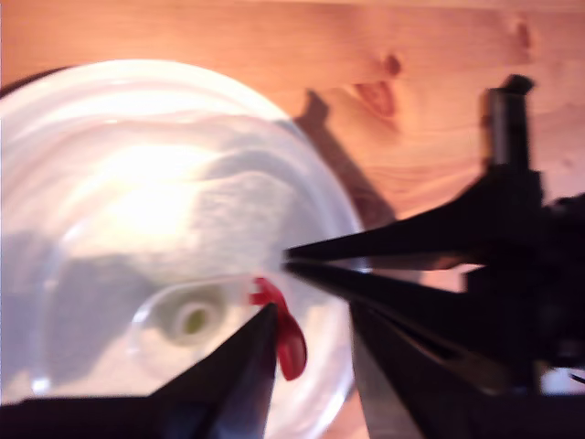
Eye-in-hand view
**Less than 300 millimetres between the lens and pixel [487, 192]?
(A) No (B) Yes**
B

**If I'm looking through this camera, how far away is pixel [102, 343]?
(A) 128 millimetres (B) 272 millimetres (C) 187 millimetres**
C

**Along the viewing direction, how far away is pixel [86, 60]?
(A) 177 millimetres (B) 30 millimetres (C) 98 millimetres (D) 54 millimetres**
A

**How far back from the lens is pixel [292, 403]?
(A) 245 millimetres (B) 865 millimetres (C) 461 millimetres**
A

